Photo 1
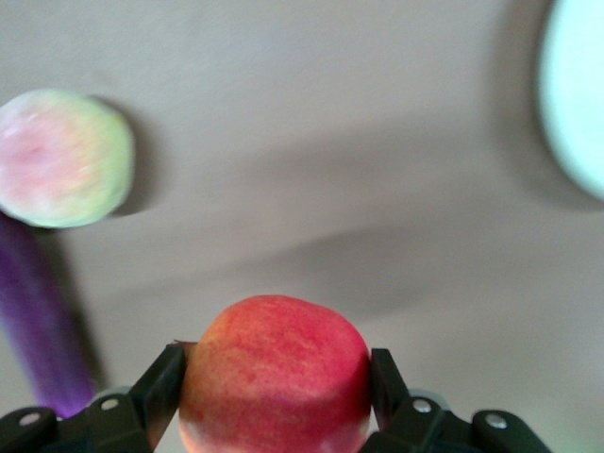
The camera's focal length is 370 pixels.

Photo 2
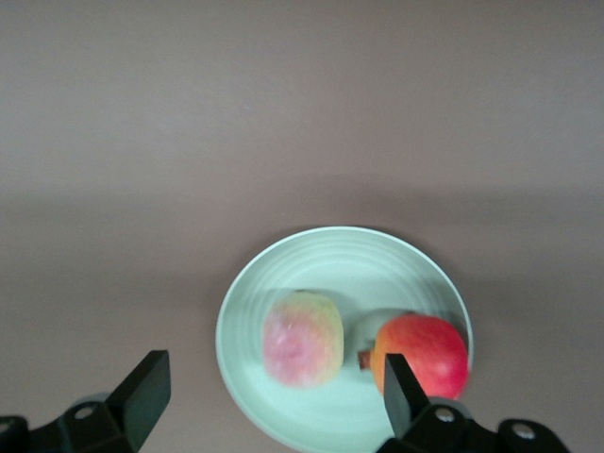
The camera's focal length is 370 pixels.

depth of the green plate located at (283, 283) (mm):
332
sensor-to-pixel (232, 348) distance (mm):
340
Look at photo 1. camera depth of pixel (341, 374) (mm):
126
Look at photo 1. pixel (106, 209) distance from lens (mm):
216
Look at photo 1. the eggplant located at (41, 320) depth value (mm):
249
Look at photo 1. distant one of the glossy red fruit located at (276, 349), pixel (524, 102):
pixel (524, 102)
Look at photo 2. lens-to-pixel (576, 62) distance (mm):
279
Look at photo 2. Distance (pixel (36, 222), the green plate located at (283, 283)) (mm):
253
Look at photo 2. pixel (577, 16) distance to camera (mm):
274
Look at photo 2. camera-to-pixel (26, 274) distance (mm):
370
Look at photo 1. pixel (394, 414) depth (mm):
113
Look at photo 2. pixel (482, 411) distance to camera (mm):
343
